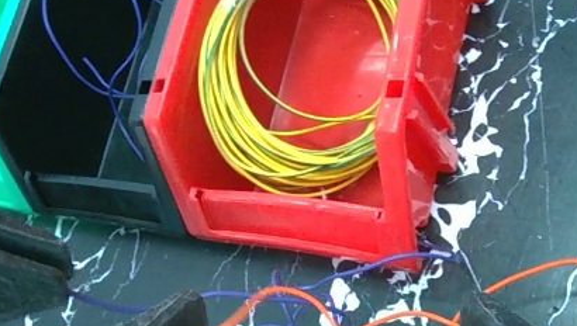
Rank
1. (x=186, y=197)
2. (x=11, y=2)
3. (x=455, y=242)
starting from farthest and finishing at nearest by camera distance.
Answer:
(x=11, y=2) > (x=186, y=197) > (x=455, y=242)

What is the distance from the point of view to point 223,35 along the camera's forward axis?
28.8 cm

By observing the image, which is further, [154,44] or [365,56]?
[365,56]

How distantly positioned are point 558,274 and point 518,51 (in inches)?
4.32

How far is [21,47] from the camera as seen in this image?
35.5 cm

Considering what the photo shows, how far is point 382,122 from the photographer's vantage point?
8.54 inches

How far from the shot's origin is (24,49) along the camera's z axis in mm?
357

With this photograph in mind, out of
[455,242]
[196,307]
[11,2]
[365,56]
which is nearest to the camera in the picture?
[196,307]

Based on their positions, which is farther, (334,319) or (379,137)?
(334,319)

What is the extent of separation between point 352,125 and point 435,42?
0.067 meters

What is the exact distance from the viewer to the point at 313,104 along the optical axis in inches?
13.03

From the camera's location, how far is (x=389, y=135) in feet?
0.707

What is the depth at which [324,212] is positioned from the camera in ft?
0.842

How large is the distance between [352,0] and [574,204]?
6.51 inches

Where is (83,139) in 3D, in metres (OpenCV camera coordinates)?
(-0.123, -0.013, 0.391)

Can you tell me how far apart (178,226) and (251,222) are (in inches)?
1.78

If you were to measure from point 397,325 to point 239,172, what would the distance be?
0.332 feet

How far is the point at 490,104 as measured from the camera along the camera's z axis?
0.284 metres

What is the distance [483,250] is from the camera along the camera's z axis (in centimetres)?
26.0

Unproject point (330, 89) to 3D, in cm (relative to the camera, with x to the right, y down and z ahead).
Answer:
(2.3, -3.8, 32.9)

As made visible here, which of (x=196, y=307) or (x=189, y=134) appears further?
(x=189, y=134)

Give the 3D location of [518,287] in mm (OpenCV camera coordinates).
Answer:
(98, 52, 246)

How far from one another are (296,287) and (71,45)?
0.199m
